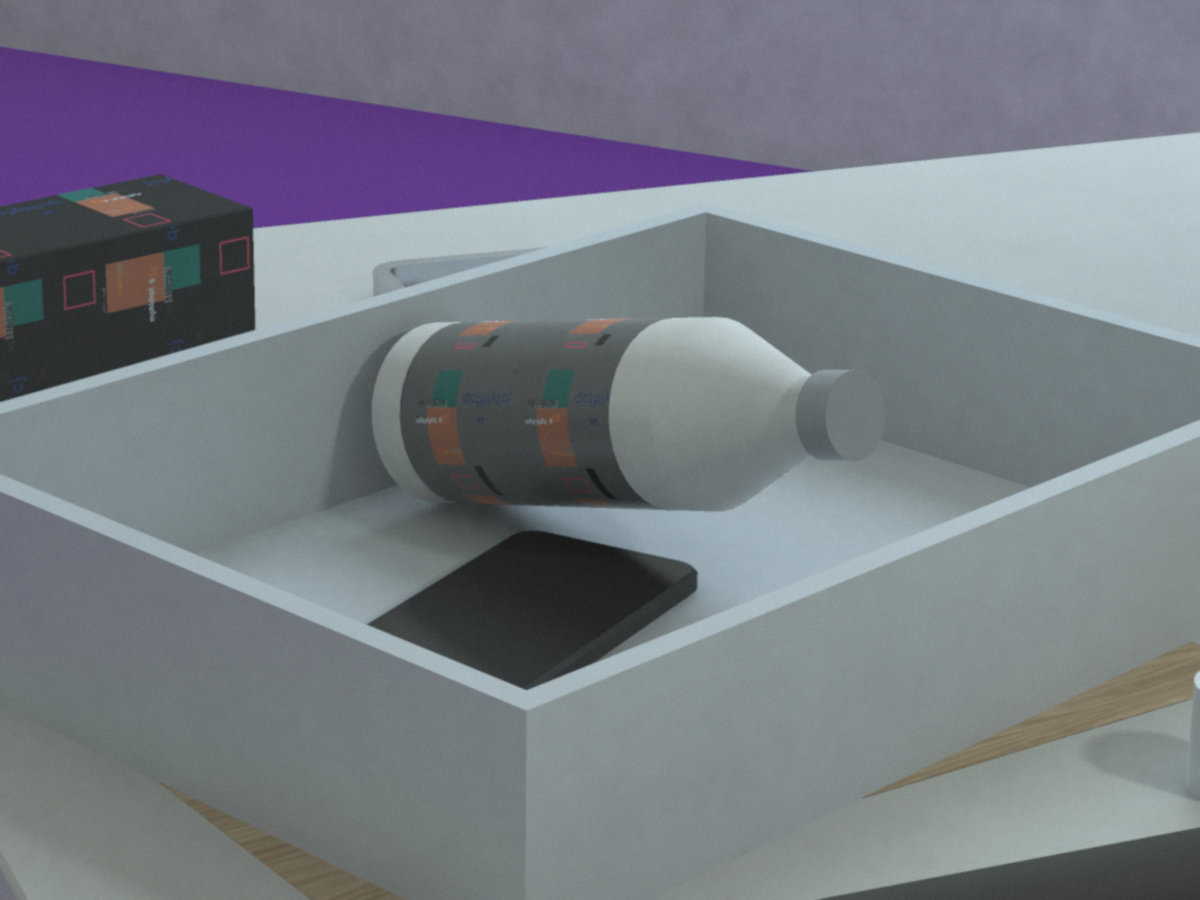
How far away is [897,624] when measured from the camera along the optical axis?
1.064 meters

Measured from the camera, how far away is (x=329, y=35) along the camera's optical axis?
4.796 meters

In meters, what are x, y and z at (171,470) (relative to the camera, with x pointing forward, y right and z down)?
(1.229, -0.149, 0.007)

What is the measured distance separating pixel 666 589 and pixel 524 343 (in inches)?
4.03

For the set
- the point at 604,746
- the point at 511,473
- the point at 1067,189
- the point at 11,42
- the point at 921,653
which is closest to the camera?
the point at 604,746

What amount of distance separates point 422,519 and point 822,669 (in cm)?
27.5

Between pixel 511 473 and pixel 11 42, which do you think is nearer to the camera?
pixel 511 473

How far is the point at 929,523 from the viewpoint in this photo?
50.53 inches

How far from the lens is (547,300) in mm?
1348

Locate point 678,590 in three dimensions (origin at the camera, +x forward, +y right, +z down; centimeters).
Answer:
(120.3, 2.7, 4.8)

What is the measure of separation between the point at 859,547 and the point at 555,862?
315mm

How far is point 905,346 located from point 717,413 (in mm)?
198

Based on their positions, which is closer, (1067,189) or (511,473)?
(511,473)

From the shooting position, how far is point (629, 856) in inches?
39.27

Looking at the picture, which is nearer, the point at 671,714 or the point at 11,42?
the point at 671,714

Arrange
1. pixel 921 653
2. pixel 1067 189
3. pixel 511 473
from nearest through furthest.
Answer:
pixel 921 653, pixel 511 473, pixel 1067 189

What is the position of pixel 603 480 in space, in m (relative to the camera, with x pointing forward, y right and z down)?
(1.201, 0.001, 0.010)

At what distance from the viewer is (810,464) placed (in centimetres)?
134.0

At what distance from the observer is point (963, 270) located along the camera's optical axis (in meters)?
1.589

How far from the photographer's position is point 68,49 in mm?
5018

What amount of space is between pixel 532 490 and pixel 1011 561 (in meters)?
0.203

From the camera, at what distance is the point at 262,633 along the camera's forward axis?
1023 millimetres

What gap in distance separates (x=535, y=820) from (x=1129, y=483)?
0.894 ft
